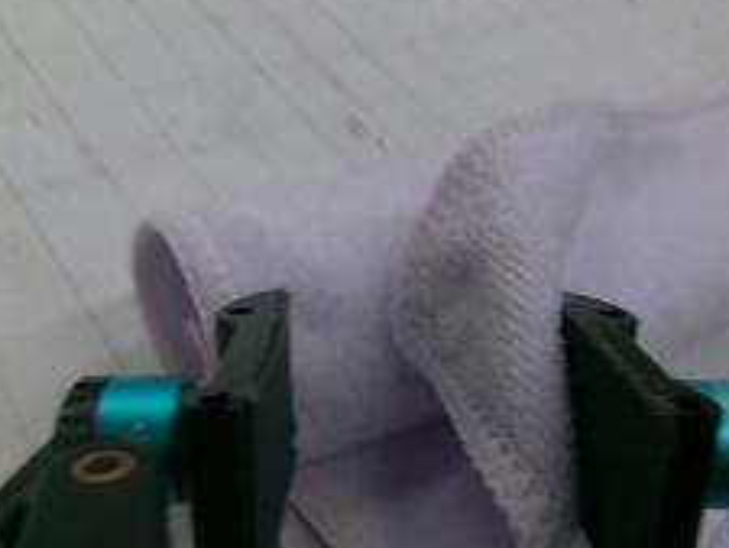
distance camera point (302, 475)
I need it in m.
0.107
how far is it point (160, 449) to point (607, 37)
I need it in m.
0.272
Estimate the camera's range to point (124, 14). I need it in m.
0.207
